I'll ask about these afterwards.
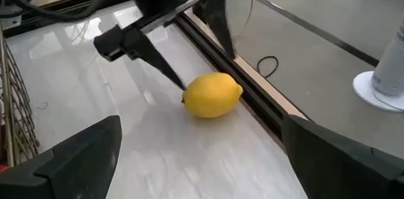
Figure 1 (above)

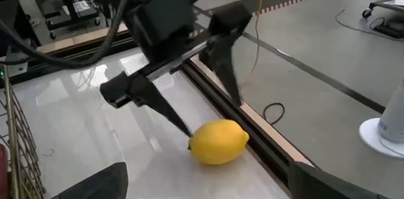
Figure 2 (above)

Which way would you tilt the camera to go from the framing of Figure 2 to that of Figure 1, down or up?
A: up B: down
B
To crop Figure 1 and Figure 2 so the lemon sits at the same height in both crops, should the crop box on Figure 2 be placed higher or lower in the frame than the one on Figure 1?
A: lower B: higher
A
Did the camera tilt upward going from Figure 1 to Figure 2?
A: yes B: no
A
